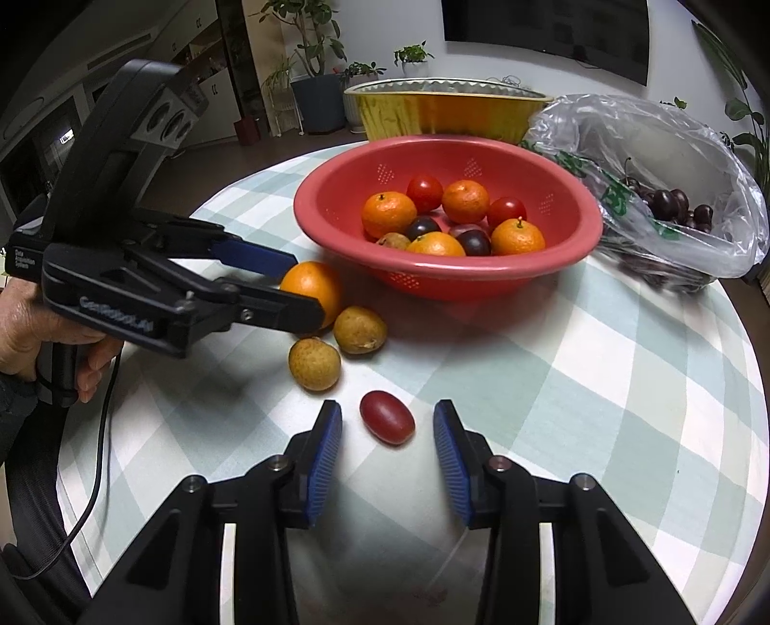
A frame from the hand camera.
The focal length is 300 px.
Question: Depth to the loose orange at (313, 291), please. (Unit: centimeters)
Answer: 14.8 cm from the camera.

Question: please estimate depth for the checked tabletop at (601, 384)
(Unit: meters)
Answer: Its depth is about 0.131 m.

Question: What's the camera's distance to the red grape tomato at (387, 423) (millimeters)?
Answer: I'd say 120 mm.

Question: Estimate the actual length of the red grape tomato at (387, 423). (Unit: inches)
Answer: About 1.1 in.

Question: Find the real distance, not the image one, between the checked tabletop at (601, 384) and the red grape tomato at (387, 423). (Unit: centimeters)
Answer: About 12.0 cm, straight-line.

